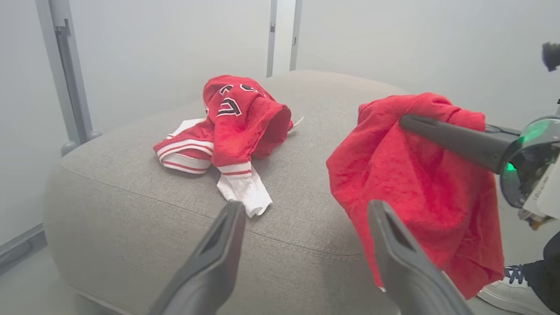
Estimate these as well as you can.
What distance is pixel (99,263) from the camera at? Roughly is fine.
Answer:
450 mm.
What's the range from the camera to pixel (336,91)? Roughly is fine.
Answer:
862 mm.
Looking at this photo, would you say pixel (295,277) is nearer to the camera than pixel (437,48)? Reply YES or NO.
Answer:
YES.
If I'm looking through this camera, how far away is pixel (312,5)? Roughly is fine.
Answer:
1356 mm.
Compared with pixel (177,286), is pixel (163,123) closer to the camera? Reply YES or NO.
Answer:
NO.
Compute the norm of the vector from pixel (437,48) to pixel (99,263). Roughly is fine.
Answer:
1299 mm.
